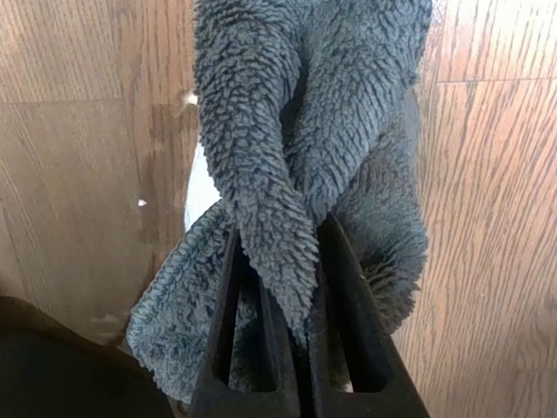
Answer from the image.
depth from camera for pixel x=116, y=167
~47.4 centimetres
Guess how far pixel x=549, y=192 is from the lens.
~51.0 centimetres
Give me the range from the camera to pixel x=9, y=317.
~54.1 centimetres
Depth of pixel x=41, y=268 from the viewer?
~51.6 centimetres
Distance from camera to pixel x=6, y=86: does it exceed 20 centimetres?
Yes
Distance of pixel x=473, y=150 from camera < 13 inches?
No
